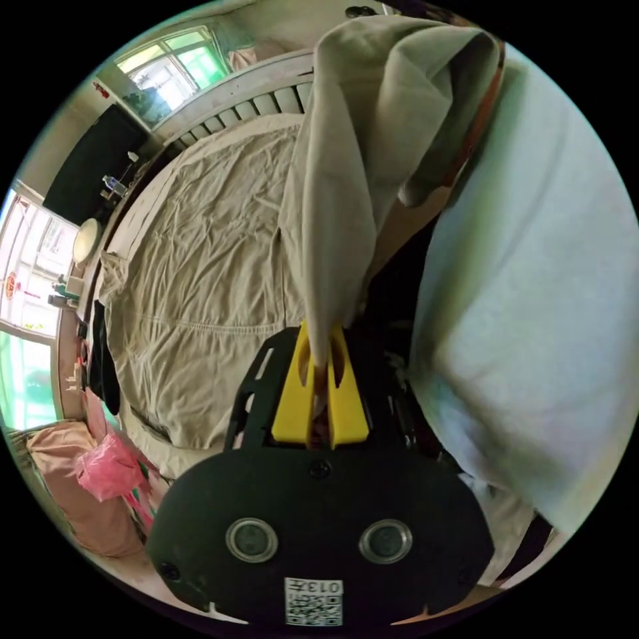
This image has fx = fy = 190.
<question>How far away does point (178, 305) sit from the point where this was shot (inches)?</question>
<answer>approx. 13 in</answer>
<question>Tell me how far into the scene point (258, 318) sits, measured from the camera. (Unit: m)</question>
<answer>approx. 0.30 m</answer>
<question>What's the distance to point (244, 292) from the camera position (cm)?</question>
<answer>approx. 31 cm</answer>
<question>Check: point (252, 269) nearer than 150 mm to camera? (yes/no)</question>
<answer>no</answer>
